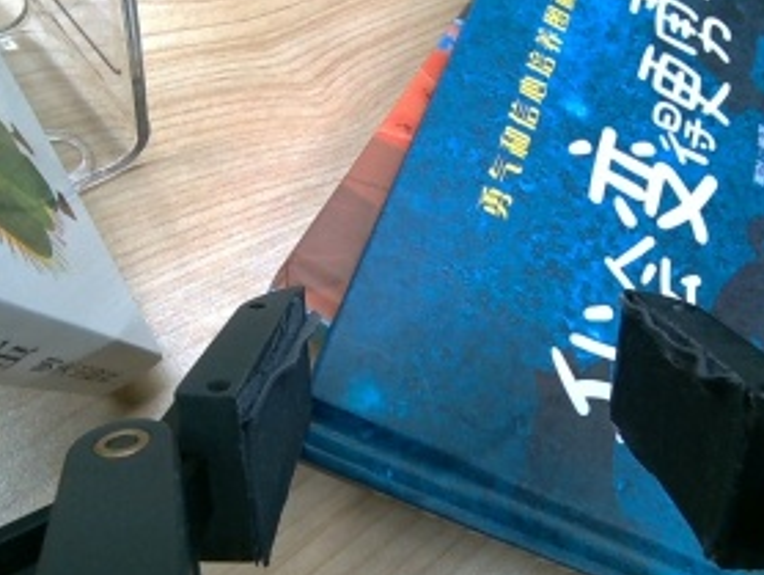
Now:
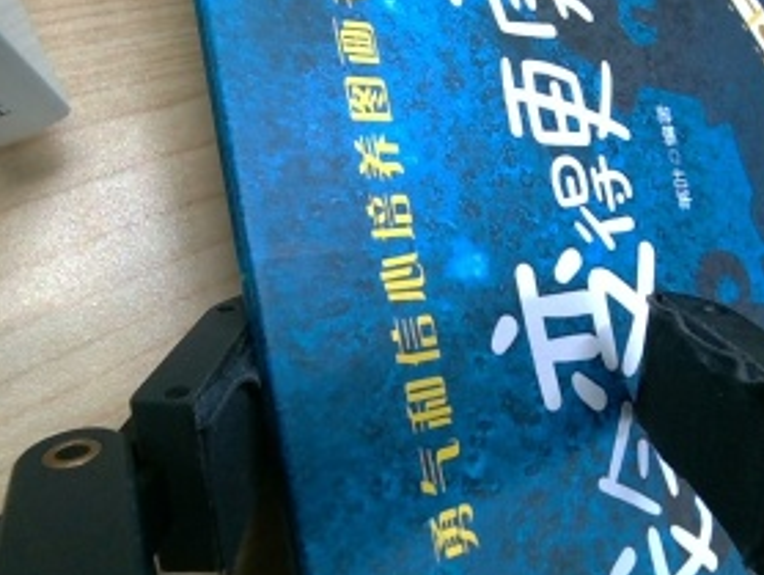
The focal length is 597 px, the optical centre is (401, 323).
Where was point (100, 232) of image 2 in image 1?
hidden
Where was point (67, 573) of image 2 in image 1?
on the gripper
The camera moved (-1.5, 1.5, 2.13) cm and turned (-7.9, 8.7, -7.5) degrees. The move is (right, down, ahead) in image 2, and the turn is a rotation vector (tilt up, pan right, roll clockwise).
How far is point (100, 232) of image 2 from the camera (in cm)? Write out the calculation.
Same point in image 1: hidden, so can't triangulate
Depth ~ 9.6 cm
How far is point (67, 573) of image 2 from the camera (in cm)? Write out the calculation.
Same point in image 1: it moves with the camera, so can't triangulate
Depth ~ 4.9 cm
